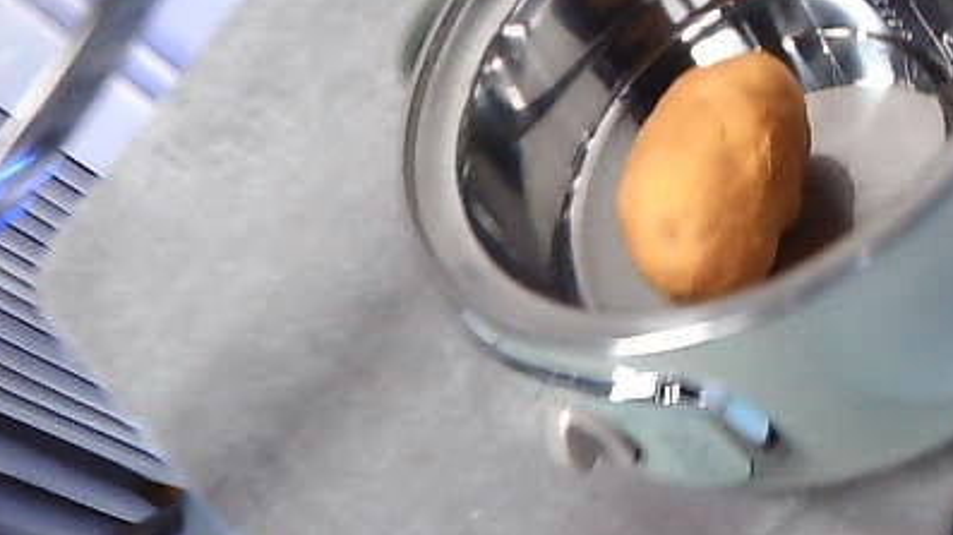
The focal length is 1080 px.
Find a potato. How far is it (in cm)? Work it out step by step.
Location: (716, 173)
Edge pixels: (635, 144), (800, 209)
Size in the image = sqrt((800 - 635)**2 + (209 - 144)**2) = 177 px
Real size ~ 6.4 cm
Depth = focal length * real size / size in the image = 1080 * 6.4 / 177 = 39.1 cm
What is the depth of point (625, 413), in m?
0.340
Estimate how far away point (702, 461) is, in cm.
35.5
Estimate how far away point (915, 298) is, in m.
0.301
